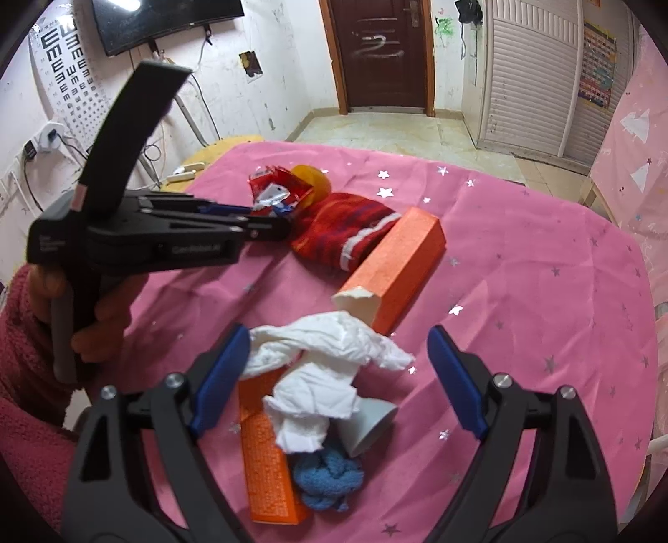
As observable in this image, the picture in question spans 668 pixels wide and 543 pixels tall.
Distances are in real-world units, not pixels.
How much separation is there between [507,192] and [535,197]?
0.112ft

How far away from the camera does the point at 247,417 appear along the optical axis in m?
0.10

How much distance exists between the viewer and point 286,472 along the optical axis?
8.8 cm

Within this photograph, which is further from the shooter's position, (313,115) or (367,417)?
(313,115)

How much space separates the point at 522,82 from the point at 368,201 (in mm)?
1845

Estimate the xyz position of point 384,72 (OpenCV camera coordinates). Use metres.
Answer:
(0.411, -1.695, 1.804)

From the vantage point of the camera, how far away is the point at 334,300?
5.44 inches

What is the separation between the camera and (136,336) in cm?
16.7

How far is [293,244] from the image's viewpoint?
0.19m

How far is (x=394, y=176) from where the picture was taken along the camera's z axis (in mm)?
237

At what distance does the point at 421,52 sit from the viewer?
5.077 ft

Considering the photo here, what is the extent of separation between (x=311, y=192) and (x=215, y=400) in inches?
6.66

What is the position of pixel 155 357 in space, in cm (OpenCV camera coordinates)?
(-14.3, 7.4, 15.4)

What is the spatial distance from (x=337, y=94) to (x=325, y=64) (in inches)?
12.78

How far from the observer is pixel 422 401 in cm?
12.1

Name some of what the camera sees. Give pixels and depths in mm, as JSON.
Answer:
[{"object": "crumpled tissue", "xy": [321, 376], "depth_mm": 100}]

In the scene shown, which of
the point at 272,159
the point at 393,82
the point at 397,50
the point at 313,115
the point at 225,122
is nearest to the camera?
the point at 272,159
